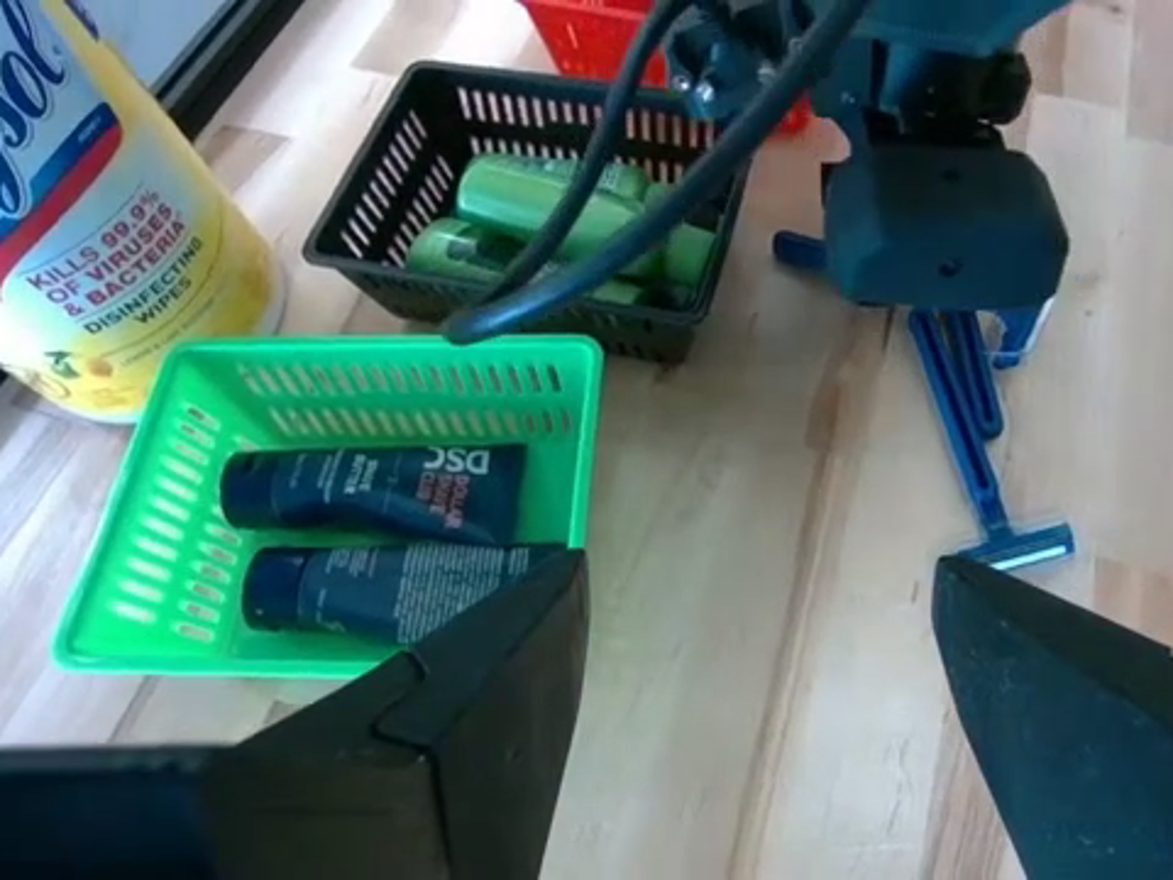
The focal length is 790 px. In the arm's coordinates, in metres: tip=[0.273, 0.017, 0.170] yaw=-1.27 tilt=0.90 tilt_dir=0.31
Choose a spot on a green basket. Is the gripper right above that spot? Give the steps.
Green basket: pixel (394, 389)
Spot straight below the gripper: (731, 783)
Gap right in the image ≈ -0.122 m
Gap up in the image ≈ 0.128 m
Image right, in the arm's axes = (cos(yaw), sin(yaw)) = (cos(-1.27), sin(-1.27)) = (0.296, -0.955)
Image up, in the arm's axes = (-sin(yaw), cos(yaw)) = (0.955, 0.296)
Move = gap right × image right + gap up × image up = -0.122 × (0.296, -0.955) + 0.128 × (0.955, 0.296) = (0.086, 0.154) m
Goal = tip + move = (0.273, 0.017) + (0.086, 0.154) = (0.359, 0.171) m
Distance to move = √(0.086² + 0.154²) = 0.176 m
Lined up (within 0.02 m)? 0.176 ≥ 0.02, so no
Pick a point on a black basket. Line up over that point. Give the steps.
Black basket: pixel (465, 111)
Spot straight below the gripper: (731, 783)
Gap right in the image ≈ -0.113 m
Gap up in the image ≈ 0.269 m
Image right, in the arm's axes = (cos(yaw), sin(yaw)) = (cos(-1.27), sin(-1.27)) = (0.296, -0.955)
Image up, in the arm's axes = (-sin(yaw), cos(yaw)) = (0.955, 0.296)
Move = gap right × image right + gap up × image up = -0.113 × (0.296, -0.955) + 0.269 × (0.955, 0.296) = (0.223, 0.188) m
Goal = tip + move = (0.273, 0.017) + (0.223, 0.188) = (0.496, 0.205) m
Distance to move = √(0.223² + 0.188²) = 0.292 m
Lined up before the move (within 0.02 m)? 0.292 ≥ 0.02, so no
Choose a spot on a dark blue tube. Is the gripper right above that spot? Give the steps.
Dark blue tube: pixel (436, 492)
Spot straight below the gripper: (731, 783)
Gap right in the image ≈ -0.105 m
Gap up in the image ≈ 0.094 m
Image right, in the arm's axes = (cos(yaw), sin(yaw)) = (cos(-1.27), sin(-1.27)) = (0.296, -0.955)
Image up, in the arm's axes = (-sin(yaw), cos(yaw)) = (0.955, 0.296)
Move = gap right × image right + gap up × image up = -0.105 × (0.296, -0.955) + 0.094 × (0.955, 0.296) = (0.059, 0.128) m
Goal = tip + move = (0.273, 0.017) + (0.059, 0.128) = (0.332, 0.145) m
Distance to move = √(0.059² + 0.128²) = 0.141 m
Lined up (within 0.02 m)? 0.141 ≥ 0.02, so no
